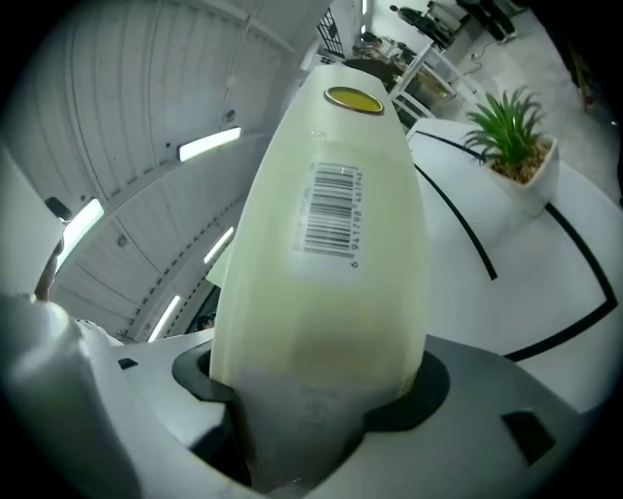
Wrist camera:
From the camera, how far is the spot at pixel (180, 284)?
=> 2.89 metres
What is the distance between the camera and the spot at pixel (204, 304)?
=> 4.14 metres
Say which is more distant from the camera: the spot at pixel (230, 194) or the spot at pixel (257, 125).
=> the spot at pixel (230, 194)
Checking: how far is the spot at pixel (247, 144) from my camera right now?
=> 2.83 metres
